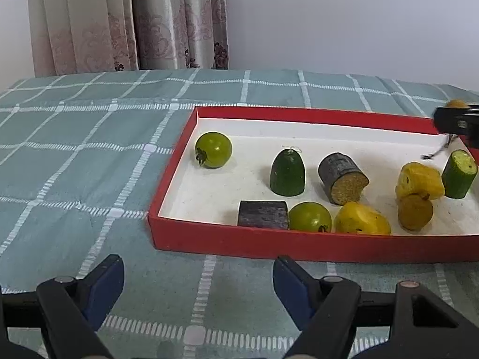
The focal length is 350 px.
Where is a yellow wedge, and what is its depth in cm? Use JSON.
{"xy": [361, 220], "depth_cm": 22.8}
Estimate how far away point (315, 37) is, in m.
1.121
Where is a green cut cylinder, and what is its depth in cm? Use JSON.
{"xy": [461, 174], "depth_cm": 26.2}
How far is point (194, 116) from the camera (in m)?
0.380
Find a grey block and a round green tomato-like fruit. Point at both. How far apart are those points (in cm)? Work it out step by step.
Grey block: pixel (262, 214), depth ≈ 23.7 cm
Round green tomato-like fruit: pixel (212, 149), depth ≈ 32.9 cm
Difference in the image plane ≈ 6.0 cm
Depth difference = 32.9 - 23.7 = 9.2 cm
Total distance = √(difference in the image plane² + depth difference²) = √(6.0² + 9.2²) = 11.0 cm
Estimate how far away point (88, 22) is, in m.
0.748
